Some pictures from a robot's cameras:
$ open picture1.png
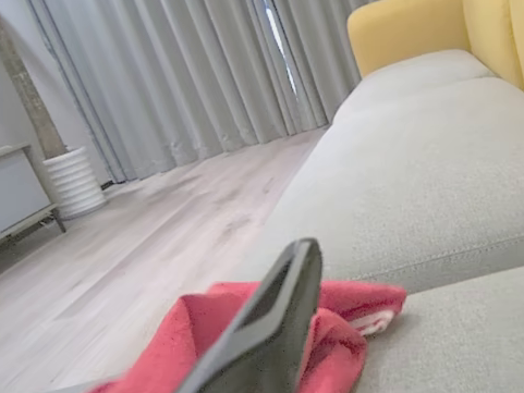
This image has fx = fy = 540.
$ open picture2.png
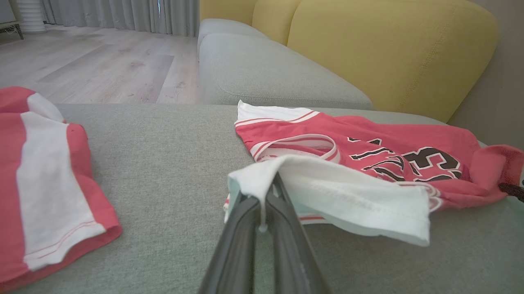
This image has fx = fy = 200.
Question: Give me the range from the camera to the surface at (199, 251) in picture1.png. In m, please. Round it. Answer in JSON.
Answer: {"result_m": 2.0}

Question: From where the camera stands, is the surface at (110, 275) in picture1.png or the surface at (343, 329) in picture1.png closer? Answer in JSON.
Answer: {"result": "surface at (343, 329) in picture1.png"}

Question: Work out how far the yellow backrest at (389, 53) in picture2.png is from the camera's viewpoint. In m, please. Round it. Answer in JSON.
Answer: {"result_m": 0.7}

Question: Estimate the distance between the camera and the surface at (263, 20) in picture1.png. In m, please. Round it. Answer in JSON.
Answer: {"result_m": 3.7}

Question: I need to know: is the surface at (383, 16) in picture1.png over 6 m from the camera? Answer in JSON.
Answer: {"result": false}

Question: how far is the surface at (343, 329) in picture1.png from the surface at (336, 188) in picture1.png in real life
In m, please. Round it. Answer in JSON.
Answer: {"result_m": 0.5}

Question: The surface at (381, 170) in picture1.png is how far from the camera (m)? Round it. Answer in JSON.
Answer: {"result_m": 0.8}

